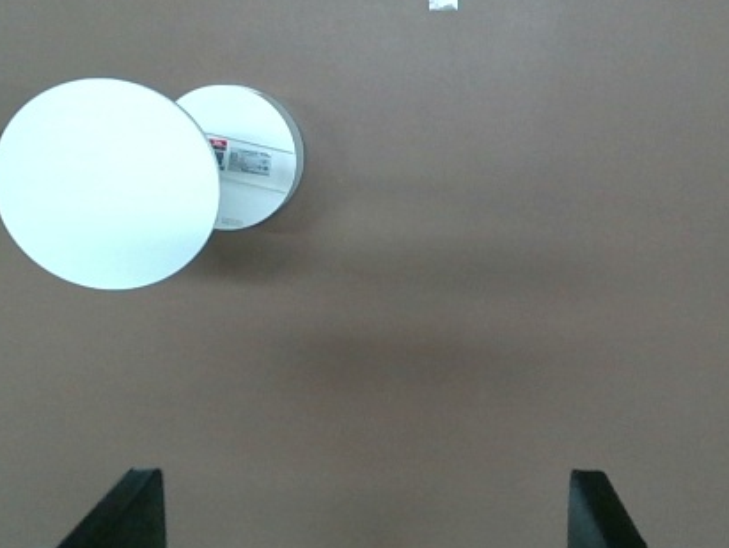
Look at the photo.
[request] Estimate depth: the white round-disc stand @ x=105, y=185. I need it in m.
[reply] I'd estimate 0.382 m.
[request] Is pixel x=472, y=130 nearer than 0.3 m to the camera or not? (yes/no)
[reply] No.
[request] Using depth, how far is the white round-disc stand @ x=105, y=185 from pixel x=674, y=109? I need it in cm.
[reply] Around 44.4 cm.
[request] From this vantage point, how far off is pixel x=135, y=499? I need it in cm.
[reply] It's about 14.2 cm away.
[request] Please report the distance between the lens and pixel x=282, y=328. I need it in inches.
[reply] Close to 24.6 in.
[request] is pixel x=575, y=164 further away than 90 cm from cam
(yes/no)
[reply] No.
